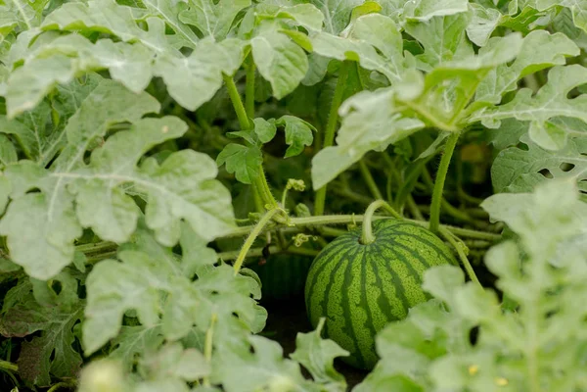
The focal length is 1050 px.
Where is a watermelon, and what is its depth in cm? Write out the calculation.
Location: (370, 284)
Endpoints: (325, 335), (423, 227)
Size in pixels = √((423 − 325)² + (335 − 227)²) = 146 px
Actual size ≈ 19.0 cm
Distance = focal length × actual size ÷ size in pixels = 1050 × 19.0 ÷ 146 = 136.6 cm
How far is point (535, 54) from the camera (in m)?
1.25
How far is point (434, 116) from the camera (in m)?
1.15
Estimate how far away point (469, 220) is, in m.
1.71
